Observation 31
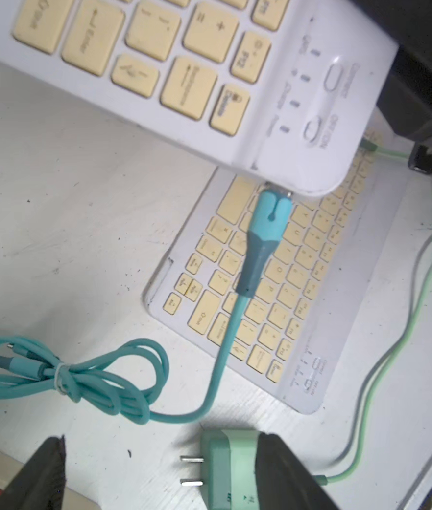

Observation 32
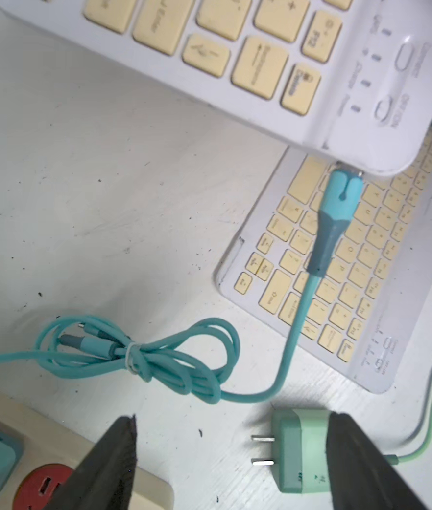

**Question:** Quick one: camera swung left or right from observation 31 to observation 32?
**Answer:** left

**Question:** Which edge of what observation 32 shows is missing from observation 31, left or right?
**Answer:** left

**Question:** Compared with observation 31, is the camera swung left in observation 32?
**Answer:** yes

